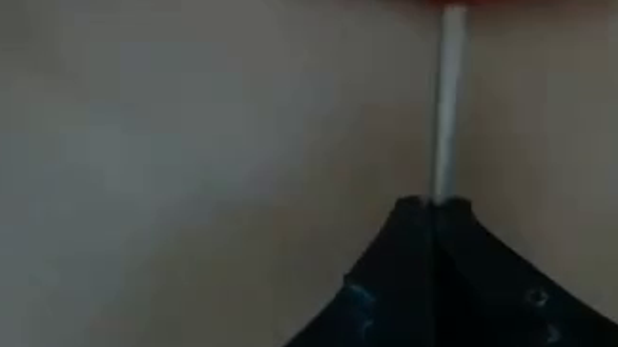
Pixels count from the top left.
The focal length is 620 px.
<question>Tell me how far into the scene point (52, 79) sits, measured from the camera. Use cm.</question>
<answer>12.7</answer>
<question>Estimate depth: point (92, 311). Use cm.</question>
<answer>12.6</answer>
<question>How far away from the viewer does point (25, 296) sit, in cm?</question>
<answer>12.8</answer>
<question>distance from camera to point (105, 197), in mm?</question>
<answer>125</answer>
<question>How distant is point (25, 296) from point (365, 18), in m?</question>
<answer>0.086</answer>
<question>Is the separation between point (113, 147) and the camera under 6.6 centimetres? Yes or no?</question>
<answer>no</answer>
